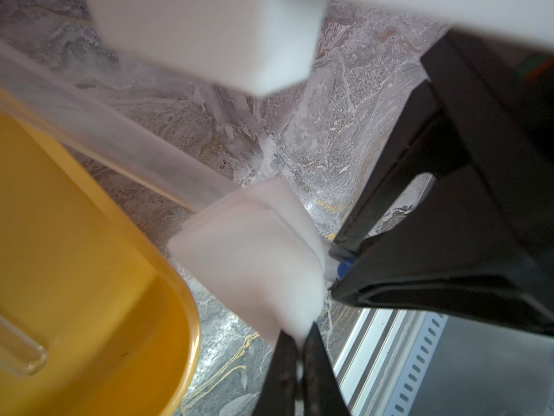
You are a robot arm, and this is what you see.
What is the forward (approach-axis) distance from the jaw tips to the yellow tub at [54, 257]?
Roughly 0.053m ahead of the tips.
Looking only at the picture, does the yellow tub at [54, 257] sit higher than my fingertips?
Yes.
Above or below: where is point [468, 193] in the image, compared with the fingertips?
In the image, point [468, 193] is above the fingertips.
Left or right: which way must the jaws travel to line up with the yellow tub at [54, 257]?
Left, that's it.
